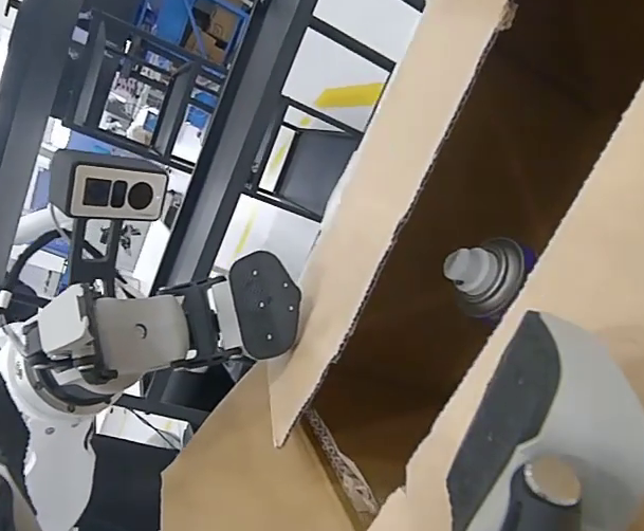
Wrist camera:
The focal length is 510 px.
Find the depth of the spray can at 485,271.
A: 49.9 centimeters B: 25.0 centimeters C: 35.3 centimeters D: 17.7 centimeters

B

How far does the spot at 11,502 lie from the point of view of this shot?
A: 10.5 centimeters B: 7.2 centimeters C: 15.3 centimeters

B

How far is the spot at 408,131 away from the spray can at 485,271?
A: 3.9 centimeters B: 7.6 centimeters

B

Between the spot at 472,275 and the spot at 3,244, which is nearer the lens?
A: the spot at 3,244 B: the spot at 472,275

B

